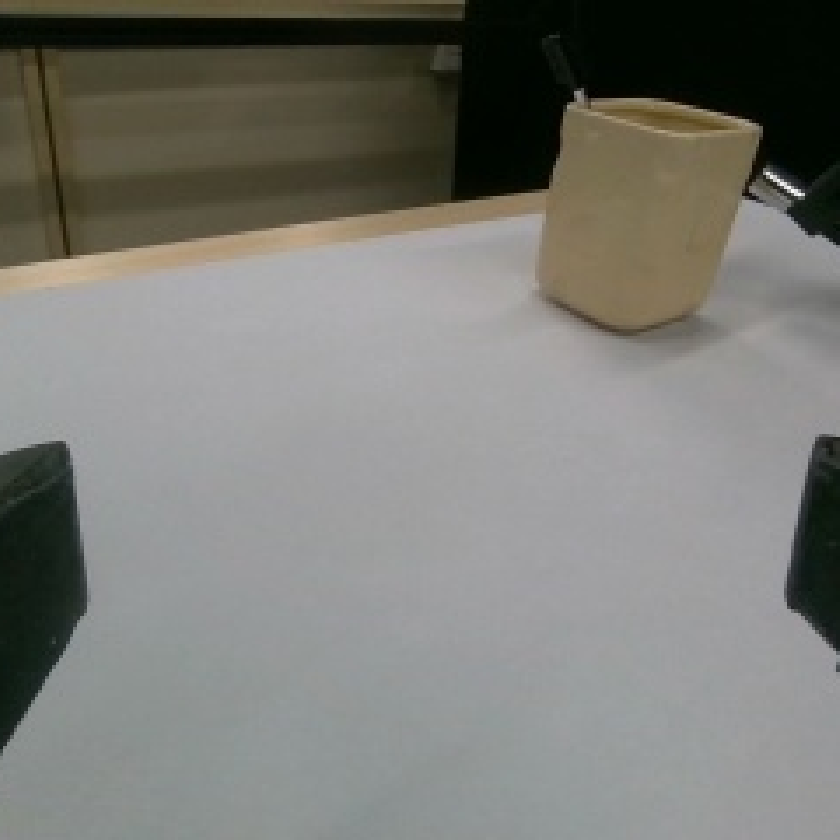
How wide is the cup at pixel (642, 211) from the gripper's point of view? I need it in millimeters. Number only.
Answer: 98
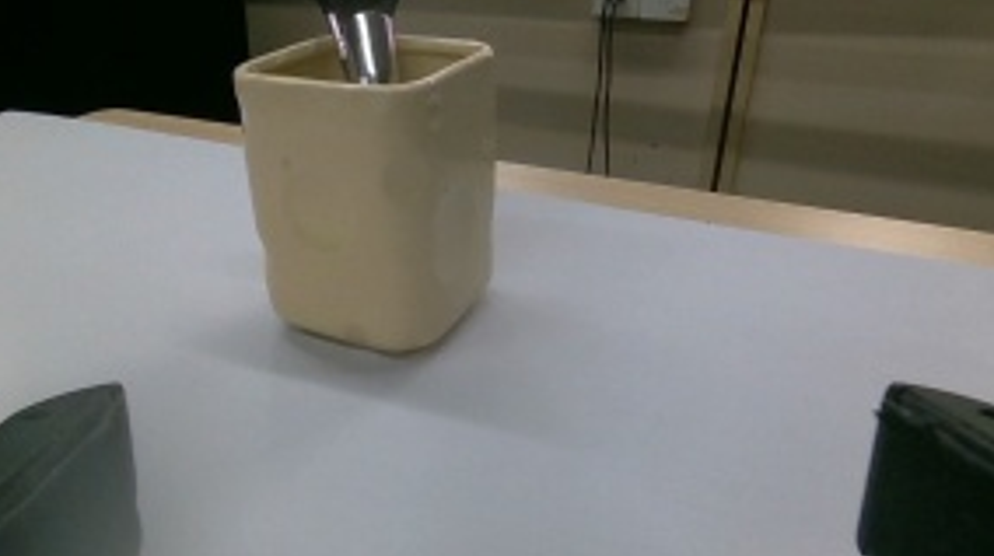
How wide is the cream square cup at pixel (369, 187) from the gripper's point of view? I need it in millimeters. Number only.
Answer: 94
